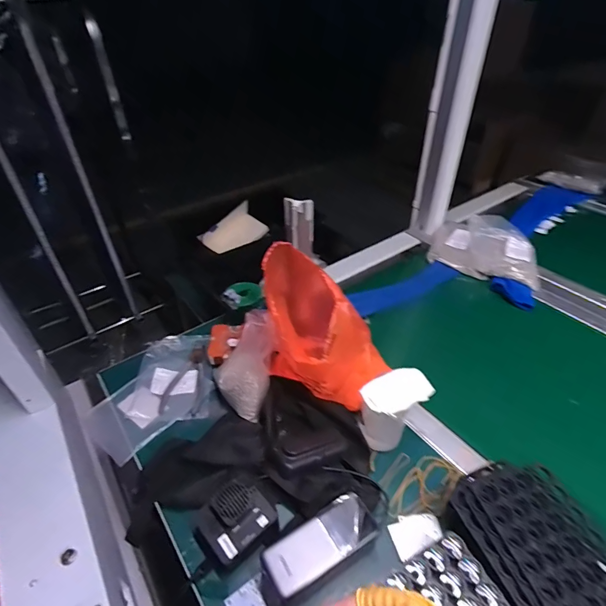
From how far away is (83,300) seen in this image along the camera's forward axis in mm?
1561

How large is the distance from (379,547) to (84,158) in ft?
3.563

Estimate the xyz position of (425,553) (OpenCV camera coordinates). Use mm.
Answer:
(128, 262, 406)

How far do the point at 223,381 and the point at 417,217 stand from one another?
680 mm

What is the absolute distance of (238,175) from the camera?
165.0 cm

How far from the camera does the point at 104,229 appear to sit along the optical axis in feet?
4.263

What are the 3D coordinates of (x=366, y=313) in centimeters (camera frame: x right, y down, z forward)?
(12.7, 2.1, 77.6)

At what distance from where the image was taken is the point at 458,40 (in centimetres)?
74.5

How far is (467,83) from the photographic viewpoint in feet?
2.560

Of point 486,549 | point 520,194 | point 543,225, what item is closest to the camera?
point 486,549

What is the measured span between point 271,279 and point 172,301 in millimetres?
1099

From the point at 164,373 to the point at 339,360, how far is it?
0.305 m

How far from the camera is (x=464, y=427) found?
2.170 ft

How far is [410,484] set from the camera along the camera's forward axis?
1.701 ft

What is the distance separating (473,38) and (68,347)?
147.9 centimetres

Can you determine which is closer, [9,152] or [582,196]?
[9,152]

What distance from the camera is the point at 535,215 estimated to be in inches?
40.05

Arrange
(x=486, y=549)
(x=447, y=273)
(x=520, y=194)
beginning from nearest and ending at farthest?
(x=486, y=549)
(x=447, y=273)
(x=520, y=194)

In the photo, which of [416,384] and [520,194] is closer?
[416,384]

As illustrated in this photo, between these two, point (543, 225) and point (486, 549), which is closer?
point (486, 549)

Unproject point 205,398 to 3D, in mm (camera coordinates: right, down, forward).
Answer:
(-157, 154, 625)

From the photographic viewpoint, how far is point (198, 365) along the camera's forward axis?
674 millimetres

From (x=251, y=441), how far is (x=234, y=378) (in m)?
0.097
